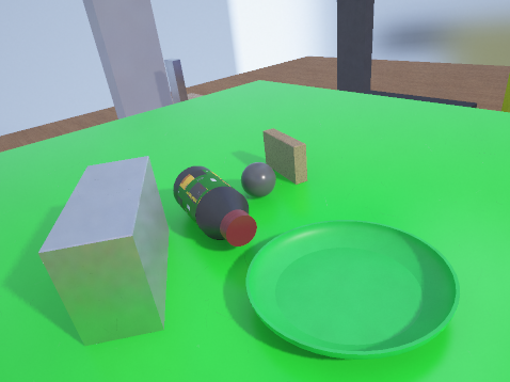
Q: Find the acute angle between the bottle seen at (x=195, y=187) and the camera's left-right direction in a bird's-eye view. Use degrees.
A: 61 degrees
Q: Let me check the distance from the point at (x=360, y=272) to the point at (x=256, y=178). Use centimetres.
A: 16.2 cm
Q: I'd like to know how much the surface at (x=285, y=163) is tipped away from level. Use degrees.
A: 90 degrees
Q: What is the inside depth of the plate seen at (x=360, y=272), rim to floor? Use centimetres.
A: 1.6 cm
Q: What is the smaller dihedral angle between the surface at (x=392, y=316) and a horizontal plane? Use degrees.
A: 0 degrees
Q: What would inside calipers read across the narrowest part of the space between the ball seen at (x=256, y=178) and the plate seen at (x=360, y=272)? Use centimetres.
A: 9.1 cm
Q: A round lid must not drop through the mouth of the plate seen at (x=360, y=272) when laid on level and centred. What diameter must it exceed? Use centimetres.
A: 14.3 cm
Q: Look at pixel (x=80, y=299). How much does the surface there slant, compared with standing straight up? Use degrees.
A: 0 degrees
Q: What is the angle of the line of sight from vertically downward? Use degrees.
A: 64 degrees
